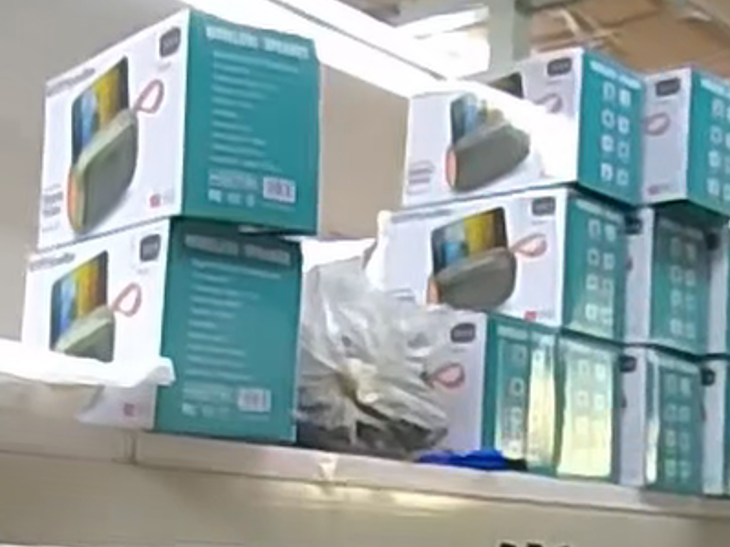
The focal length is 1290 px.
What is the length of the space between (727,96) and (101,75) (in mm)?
549

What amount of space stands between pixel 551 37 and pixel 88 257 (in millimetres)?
1149

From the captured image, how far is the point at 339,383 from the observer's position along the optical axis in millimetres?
758

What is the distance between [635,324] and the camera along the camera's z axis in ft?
3.331

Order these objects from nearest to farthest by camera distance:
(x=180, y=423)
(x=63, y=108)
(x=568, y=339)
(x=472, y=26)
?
(x=180, y=423)
(x=63, y=108)
(x=568, y=339)
(x=472, y=26)

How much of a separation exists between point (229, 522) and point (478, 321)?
0.253m

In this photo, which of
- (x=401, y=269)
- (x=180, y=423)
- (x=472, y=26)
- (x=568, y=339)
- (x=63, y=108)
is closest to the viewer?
(x=180, y=423)

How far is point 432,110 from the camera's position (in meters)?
1.082

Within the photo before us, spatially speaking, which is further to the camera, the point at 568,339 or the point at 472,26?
the point at 472,26

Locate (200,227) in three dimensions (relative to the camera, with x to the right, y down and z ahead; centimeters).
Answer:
(-8.1, -2.3, 63.6)

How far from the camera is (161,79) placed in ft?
2.142

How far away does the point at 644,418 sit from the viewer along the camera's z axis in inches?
39.87

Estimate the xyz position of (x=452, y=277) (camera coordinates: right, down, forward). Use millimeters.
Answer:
(68, 3, 1020)

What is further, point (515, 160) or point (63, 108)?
point (515, 160)

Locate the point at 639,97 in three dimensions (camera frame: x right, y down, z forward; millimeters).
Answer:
(213, -137, 1036)

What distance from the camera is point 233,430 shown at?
649 millimetres

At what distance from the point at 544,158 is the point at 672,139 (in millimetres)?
112

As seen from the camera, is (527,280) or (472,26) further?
(472,26)

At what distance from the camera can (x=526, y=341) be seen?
921 mm

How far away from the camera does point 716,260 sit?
107.5cm

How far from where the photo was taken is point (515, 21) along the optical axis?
170.2cm

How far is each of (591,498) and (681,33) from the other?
100.6 cm

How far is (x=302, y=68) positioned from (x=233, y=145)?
0.061 metres
